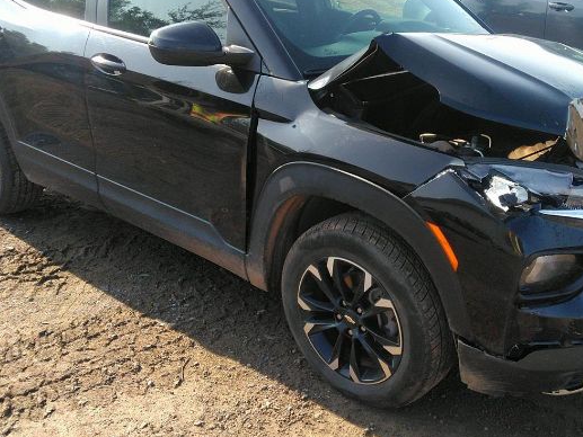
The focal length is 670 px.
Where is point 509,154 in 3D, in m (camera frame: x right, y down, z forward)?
(0.85, -0.25, 2.53)

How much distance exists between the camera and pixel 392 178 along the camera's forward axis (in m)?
2.36

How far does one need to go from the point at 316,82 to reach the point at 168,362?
145 centimetres

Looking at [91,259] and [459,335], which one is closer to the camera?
[459,335]

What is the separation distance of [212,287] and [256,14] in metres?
1.55

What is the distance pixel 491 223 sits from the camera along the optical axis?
213cm

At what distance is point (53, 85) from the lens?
12.1 ft

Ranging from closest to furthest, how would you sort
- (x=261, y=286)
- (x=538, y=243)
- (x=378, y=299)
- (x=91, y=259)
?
(x=538, y=243), (x=378, y=299), (x=261, y=286), (x=91, y=259)

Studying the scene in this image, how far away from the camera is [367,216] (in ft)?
8.41

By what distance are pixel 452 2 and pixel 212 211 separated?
1.91 metres

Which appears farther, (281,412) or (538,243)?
(281,412)

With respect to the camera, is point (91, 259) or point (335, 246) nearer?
point (335, 246)

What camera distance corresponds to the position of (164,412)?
9.30 ft

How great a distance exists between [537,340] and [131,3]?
250 centimetres

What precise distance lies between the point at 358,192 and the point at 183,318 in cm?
141

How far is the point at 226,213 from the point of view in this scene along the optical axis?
305 cm

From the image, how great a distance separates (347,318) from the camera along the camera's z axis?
2.72 meters

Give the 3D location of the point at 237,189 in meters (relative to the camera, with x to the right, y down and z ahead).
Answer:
(-0.24, -0.13, 2.96)

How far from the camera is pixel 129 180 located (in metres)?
3.48

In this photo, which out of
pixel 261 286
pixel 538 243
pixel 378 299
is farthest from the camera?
pixel 261 286

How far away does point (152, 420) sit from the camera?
2795 millimetres

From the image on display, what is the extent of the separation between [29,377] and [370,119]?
6.11 feet

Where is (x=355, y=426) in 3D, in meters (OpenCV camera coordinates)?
(0.26, 0.84, 2.73)
